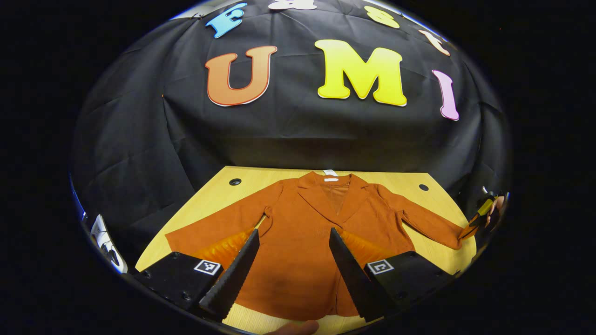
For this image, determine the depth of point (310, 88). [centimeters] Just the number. 46.2
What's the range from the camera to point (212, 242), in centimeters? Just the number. 30.5
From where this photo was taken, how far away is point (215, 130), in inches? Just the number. 23.2
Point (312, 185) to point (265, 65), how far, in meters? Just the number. 0.577
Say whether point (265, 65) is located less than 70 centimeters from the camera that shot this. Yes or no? yes
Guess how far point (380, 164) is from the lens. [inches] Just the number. 23.6
